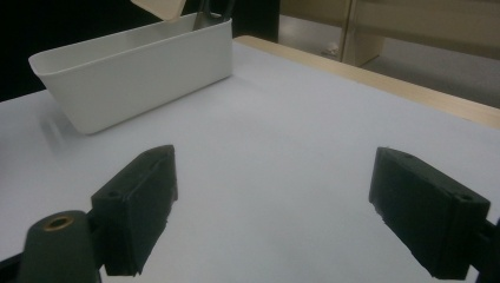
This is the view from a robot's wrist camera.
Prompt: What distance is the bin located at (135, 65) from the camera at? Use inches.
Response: 13.2 inches

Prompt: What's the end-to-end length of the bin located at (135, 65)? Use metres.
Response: 0.256 metres

